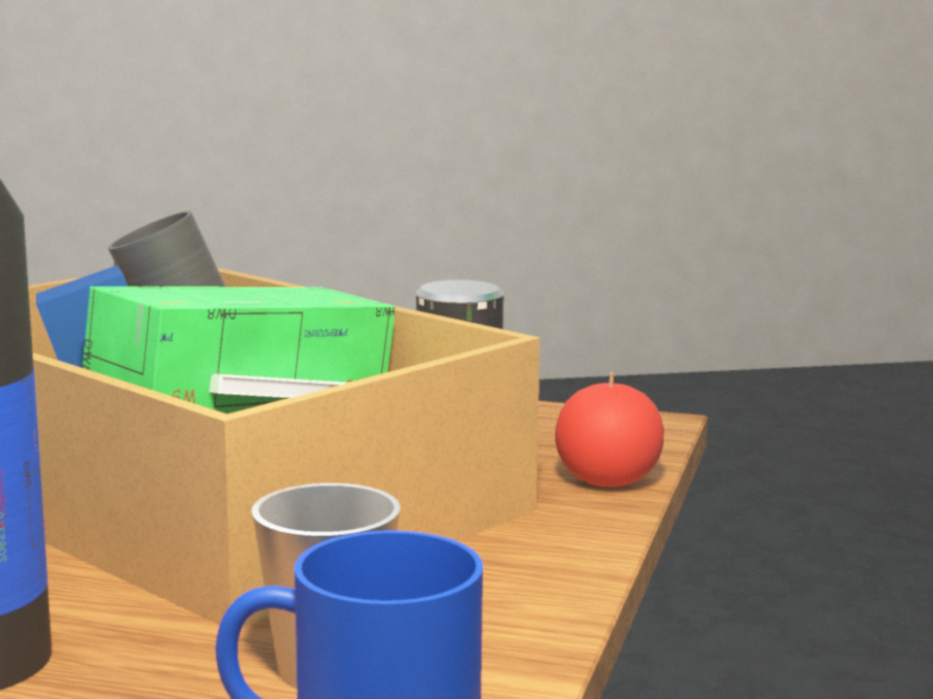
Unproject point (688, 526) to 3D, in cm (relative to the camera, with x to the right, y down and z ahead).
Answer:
(41.0, 32.7, 271.2)

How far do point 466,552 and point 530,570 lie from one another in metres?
0.23

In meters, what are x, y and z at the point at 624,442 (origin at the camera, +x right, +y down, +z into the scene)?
(0.108, 0.063, 1.000)

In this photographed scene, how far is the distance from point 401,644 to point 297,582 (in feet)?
0.18

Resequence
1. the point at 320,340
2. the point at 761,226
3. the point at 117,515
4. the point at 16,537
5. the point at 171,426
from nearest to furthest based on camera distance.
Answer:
the point at 16,537
the point at 171,426
the point at 117,515
the point at 320,340
the point at 761,226

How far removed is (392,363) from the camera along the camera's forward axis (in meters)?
1.05

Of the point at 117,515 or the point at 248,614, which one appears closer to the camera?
the point at 248,614

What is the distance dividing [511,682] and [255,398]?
0.936ft

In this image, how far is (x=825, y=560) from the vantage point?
8.395 feet

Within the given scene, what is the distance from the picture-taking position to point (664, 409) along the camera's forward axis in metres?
3.45

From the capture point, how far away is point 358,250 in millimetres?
3524

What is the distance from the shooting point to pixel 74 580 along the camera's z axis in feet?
2.85

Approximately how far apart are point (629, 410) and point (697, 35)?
2.72 meters

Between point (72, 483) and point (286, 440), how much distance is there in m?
0.16

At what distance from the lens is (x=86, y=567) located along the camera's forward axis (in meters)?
0.89

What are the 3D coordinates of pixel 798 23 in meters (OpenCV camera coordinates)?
(0.817, -0.802, 3.614)

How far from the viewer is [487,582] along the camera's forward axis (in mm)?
871

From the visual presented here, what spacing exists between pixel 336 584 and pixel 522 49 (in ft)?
9.62

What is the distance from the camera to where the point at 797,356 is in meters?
3.83

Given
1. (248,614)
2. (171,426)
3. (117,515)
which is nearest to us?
(248,614)

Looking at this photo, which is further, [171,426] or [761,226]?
[761,226]

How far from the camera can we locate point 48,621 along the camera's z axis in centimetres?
76.5
